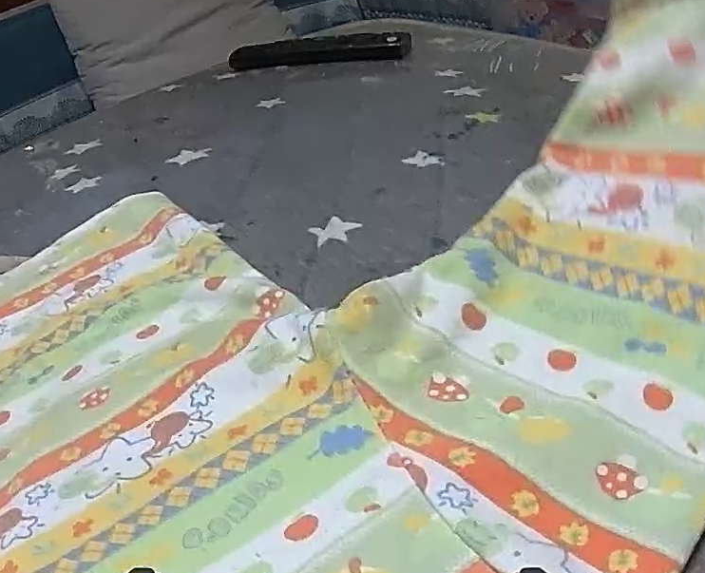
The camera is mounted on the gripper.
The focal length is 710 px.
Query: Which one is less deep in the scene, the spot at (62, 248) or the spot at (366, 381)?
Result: spot at (366, 381)
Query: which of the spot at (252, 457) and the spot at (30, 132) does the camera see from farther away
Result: spot at (30, 132)
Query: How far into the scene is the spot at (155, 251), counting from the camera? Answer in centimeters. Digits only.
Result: 32.6
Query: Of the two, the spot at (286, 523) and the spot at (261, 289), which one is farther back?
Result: spot at (261, 289)
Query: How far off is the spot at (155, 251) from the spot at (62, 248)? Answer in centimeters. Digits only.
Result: 6.5
